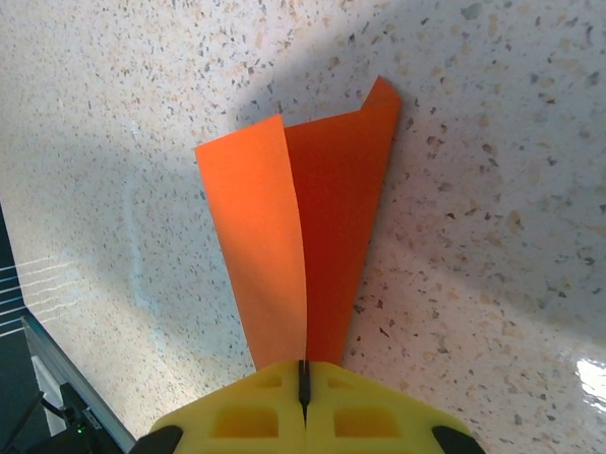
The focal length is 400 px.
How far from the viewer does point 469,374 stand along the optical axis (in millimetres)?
117

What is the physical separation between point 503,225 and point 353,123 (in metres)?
0.048

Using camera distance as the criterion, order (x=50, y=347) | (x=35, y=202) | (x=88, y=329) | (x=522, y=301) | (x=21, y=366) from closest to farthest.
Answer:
1. (x=522, y=301)
2. (x=88, y=329)
3. (x=35, y=202)
4. (x=50, y=347)
5. (x=21, y=366)

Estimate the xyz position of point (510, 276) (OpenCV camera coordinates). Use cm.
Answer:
(5.4, 1.3, 10.3)

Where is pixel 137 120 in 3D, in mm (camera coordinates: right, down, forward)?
(-93, -60, 225)

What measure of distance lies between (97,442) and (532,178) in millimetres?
518

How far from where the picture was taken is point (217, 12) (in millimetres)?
160

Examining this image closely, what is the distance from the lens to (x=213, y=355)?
0.224m

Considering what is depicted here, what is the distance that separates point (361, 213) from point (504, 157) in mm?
41

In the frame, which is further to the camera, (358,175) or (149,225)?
(149,225)

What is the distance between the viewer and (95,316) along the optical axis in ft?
1.202

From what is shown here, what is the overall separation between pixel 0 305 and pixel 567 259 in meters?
0.783

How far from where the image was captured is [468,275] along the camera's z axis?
0.111 m

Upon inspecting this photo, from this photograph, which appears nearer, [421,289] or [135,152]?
[421,289]

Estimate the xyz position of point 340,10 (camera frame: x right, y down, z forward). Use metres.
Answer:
(0.011, -0.066, 0.121)

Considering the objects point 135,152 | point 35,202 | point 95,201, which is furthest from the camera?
point 35,202

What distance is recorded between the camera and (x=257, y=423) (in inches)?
2.73

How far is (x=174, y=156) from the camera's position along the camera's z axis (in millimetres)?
206

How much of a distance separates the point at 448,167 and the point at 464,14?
0.122 ft

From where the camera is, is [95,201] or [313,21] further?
[95,201]

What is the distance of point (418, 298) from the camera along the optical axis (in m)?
0.124

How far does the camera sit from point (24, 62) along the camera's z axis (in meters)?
0.345

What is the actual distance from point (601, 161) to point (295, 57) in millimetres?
95
